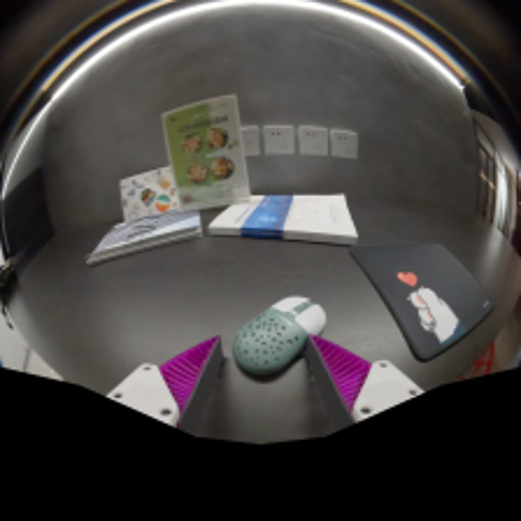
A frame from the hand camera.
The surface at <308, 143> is 18.5cm above the table.
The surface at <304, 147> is 17.1cm above the table.
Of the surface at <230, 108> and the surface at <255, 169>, the surface at <255, 169> is lower.
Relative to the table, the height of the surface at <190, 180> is 10.2cm.
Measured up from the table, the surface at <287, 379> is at 0.0cm.
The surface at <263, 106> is 30.3cm above the table.
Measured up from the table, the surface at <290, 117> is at 26.9cm.
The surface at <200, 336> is 0.0cm above the table.
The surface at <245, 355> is 2.9cm above the table.
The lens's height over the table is 17.8cm.
